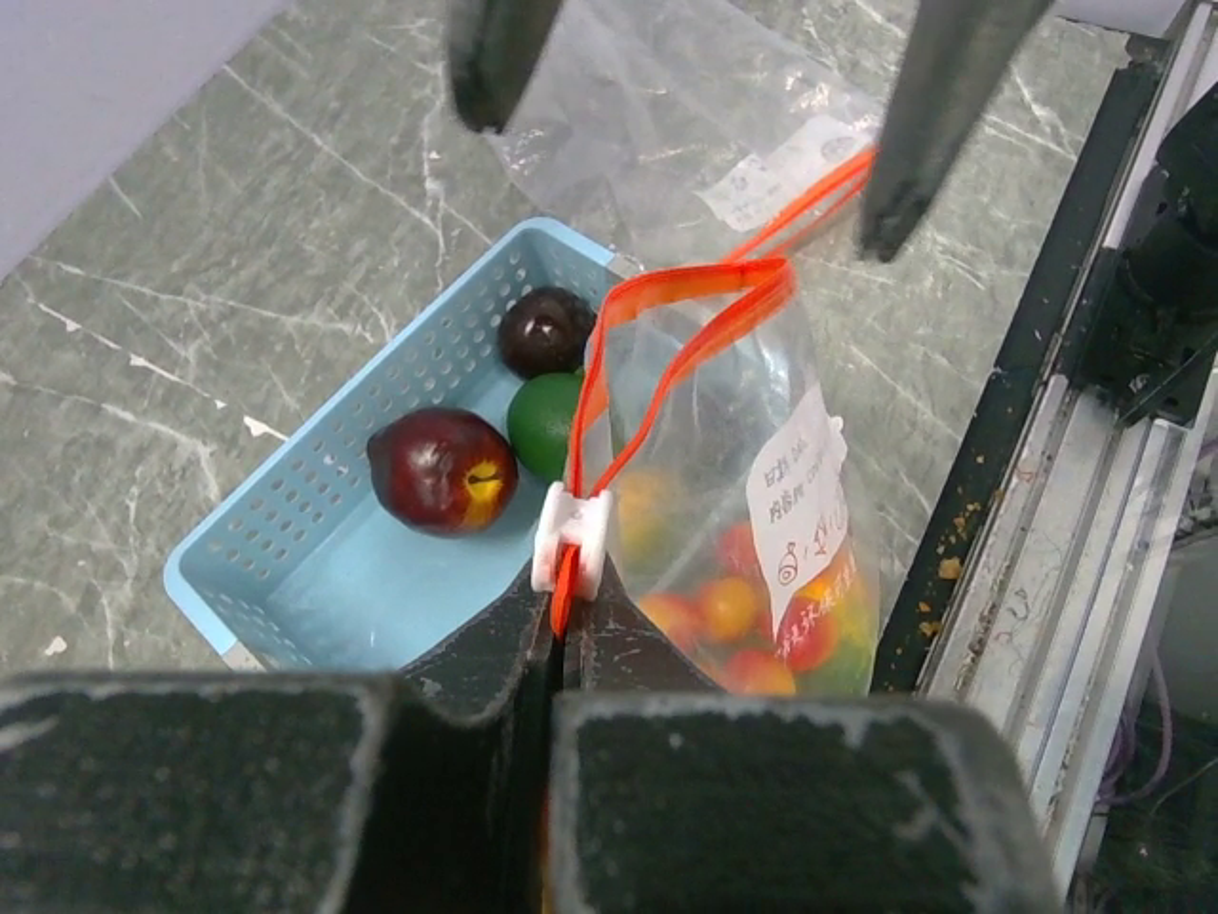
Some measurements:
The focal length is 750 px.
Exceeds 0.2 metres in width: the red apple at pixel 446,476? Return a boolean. False
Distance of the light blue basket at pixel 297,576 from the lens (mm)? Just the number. 454
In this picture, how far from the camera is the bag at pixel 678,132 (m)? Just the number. 0.583
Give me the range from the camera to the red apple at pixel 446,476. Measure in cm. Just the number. 40.2
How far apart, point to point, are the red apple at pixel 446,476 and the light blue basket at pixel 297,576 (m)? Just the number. 0.131
